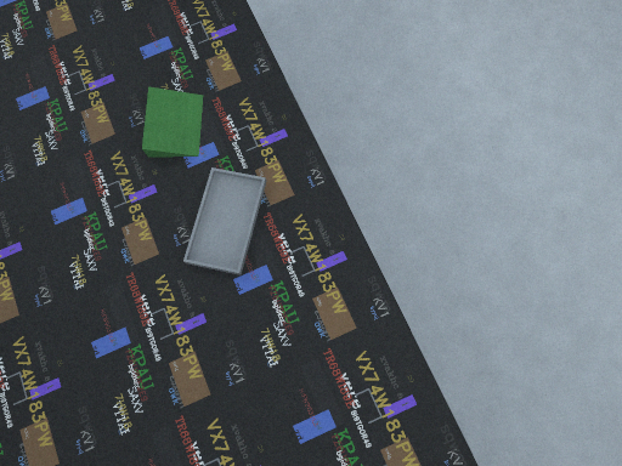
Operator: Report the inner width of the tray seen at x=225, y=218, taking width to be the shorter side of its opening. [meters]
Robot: 0.068 meters
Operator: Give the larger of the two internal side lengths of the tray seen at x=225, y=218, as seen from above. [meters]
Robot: 0.126 meters
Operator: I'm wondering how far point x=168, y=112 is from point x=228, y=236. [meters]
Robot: 0.200 meters
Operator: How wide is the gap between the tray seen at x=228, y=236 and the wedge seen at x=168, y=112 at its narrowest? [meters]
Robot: 0.032 meters
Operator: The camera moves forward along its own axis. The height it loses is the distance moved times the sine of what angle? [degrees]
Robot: 72 degrees
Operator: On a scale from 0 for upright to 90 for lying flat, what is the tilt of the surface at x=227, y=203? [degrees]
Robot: 90 degrees
